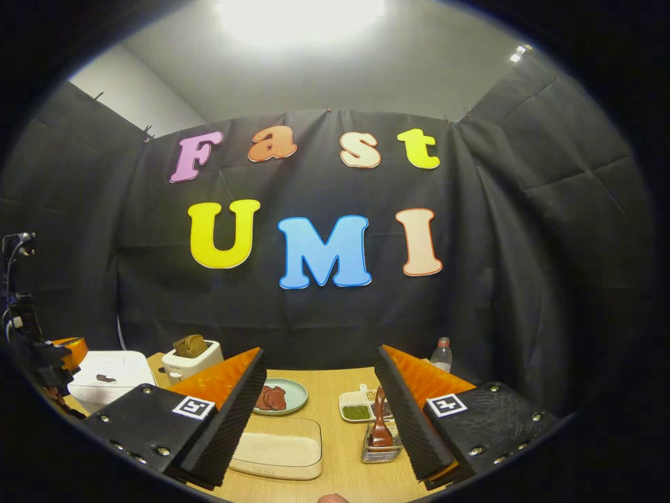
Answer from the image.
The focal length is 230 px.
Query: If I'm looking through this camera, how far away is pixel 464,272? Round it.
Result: 81 centimetres
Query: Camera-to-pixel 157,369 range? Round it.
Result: 52 centimetres
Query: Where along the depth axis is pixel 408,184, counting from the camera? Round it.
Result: 91 centimetres
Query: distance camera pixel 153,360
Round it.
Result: 59 centimetres
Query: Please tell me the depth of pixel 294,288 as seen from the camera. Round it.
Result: 81 centimetres
